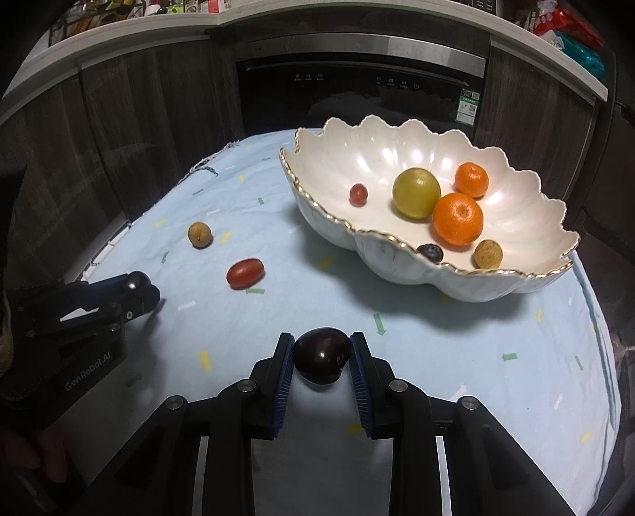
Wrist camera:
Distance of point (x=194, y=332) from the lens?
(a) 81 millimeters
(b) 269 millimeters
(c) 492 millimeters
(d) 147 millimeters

(d)

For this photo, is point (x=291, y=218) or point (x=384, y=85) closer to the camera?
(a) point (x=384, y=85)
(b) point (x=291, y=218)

(b)

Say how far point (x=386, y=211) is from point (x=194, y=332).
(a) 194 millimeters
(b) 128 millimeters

(a)

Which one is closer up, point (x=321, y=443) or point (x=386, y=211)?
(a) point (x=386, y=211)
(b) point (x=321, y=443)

(b)

